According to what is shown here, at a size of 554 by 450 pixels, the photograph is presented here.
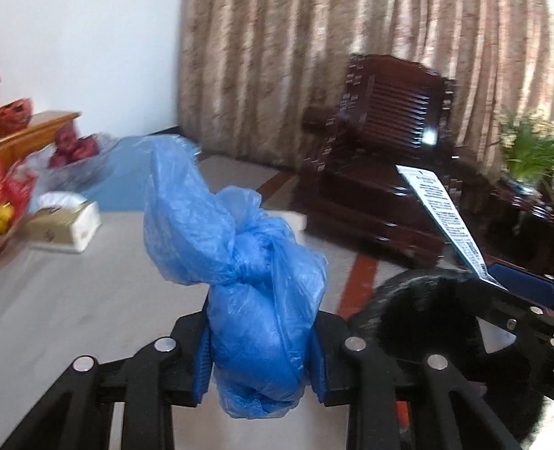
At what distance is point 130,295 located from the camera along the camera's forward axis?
0.329 metres

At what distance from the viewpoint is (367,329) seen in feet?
0.986

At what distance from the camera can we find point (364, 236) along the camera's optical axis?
1252 mm

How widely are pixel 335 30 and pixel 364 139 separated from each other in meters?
0.821

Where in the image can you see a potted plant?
(536,151)

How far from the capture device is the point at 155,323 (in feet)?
0.987

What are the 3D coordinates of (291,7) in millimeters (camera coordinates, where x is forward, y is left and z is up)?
(1542, -132, 1542)

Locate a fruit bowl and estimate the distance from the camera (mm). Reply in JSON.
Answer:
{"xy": [77, 151], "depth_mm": 536}

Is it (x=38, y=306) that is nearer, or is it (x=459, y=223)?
(x=459, y=223)

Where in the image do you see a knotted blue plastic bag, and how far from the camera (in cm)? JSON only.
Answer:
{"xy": [245, 269], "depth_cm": 9.1}

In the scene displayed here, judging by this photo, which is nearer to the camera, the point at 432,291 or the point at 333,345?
the point at 333,345

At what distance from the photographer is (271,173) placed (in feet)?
6.787

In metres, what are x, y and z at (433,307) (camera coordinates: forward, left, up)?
(0.400, -0.263, -0.138)

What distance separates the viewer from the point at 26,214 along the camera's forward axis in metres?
0.347

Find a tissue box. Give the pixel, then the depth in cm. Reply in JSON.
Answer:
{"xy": [66, 226], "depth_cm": 34.9}

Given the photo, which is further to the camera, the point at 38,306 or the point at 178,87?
the point at 178,87

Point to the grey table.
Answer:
[9,319]

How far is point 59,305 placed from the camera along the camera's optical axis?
28.1cm

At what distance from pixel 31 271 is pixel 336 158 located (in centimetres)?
137.2

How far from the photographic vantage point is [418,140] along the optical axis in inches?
58.26

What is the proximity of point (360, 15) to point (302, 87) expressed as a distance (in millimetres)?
696

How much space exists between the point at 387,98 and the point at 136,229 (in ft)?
5.299
